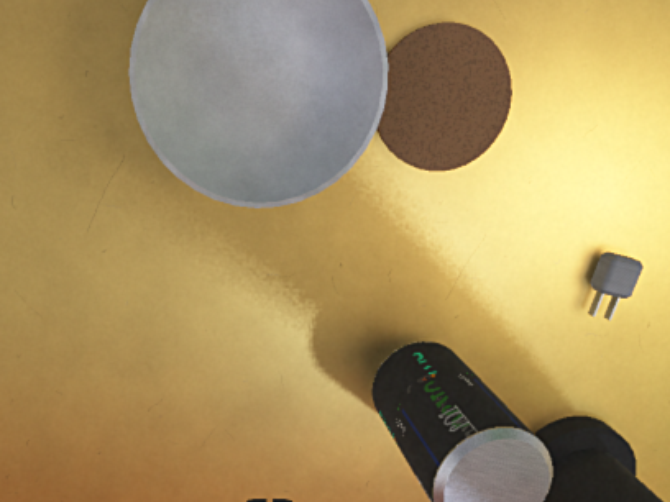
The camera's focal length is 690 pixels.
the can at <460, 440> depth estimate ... 13.9 inches
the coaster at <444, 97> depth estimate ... 16.5 inches
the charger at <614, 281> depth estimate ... 18.4 inches
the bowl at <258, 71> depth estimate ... 15.4 inches
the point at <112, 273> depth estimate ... 16.0 inches
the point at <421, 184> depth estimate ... 17.2 inches
